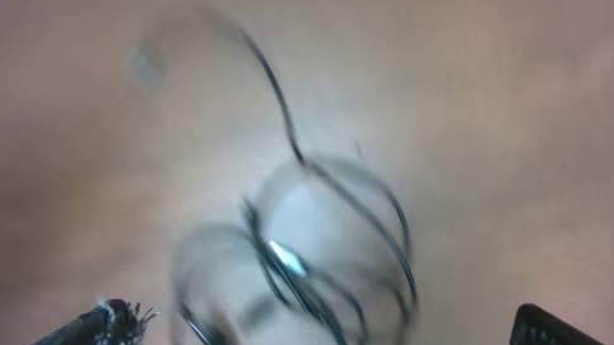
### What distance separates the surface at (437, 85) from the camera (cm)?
Approximately 42.1 centimetres.

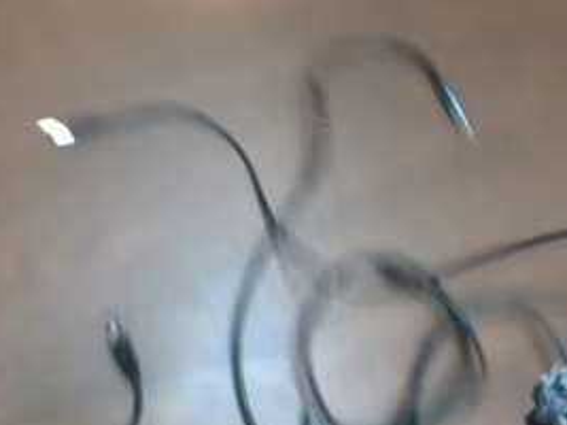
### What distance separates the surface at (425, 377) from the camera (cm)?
Approximately 53.6 centimetres.

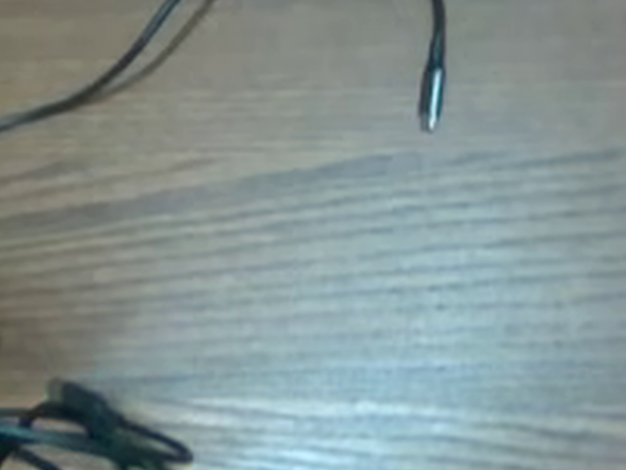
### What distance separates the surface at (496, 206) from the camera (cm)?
Approximately 49.0 centimetres.

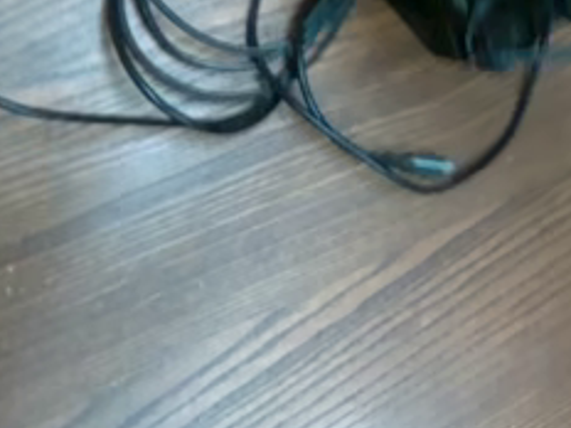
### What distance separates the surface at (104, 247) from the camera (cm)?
Approximately 41.6 centimetres.

